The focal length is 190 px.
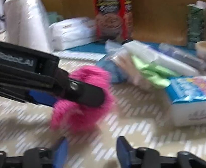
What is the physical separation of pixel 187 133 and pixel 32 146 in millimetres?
158

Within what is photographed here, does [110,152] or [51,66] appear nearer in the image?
[51,66]

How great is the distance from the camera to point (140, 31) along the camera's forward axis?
556 millimetres

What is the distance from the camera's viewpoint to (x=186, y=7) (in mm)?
464

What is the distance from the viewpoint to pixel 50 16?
0.61m

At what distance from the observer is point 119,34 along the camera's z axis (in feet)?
1.59

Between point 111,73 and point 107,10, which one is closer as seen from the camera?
point 111,73

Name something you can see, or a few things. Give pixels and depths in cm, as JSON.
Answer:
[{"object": "toy", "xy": [81, 95], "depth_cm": 11.8}]

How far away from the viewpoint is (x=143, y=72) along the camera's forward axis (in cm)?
20.4

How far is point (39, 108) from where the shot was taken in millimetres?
238

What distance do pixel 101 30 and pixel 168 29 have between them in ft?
0.64

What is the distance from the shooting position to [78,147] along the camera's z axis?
17.0 cm

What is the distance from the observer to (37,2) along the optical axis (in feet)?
0.99

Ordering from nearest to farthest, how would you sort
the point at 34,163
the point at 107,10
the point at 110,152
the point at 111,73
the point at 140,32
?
the point at 34,163, the point at 110,152, the point at 111,73, the point at 107,10, the point at 140,32

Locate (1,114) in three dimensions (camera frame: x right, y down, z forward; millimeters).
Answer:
(-139, 41, 230)

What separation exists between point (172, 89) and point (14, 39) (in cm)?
25.3

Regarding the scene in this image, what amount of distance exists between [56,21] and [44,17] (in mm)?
321

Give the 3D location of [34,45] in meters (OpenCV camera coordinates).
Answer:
(-0.114, -0.067, 0.301)
